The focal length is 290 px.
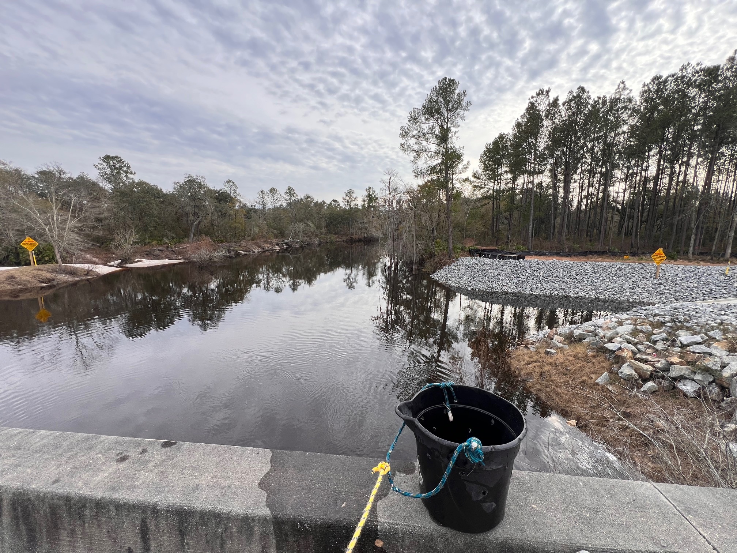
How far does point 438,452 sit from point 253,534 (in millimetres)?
1064

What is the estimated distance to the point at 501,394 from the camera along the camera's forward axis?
5.17 metres

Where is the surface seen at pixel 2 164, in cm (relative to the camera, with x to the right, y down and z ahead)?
(-2882, -886, 2295)

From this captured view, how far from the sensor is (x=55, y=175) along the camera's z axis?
81.4 ft

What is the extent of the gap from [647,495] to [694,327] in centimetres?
648

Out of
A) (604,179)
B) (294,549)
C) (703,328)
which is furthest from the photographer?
(604,179)

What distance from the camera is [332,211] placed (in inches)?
2311

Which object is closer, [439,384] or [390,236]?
[439,384]

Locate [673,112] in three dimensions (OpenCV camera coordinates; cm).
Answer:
(1861, -999, 1775)

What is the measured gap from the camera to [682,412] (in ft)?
12.7

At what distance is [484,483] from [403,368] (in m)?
5.01

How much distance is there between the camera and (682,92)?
17344 mm

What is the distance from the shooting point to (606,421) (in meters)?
4.19

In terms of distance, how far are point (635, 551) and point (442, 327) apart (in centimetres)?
788

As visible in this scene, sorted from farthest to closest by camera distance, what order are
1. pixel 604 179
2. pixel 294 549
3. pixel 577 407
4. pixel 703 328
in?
pixel 604 179 → pixel 703 328 → pixel 577 407 → pixel 294 549

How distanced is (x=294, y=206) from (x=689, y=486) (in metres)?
50.9

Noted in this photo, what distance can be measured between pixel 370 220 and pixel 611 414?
79.3ft

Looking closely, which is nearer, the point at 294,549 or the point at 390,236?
the point at 294,549

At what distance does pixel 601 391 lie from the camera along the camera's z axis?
15.8 ft

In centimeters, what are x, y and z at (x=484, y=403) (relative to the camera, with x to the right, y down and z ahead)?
(79, 87, 198)

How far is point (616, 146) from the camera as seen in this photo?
850 inches

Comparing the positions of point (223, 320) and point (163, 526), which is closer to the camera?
point (163, 526)

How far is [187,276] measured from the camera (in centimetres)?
1906
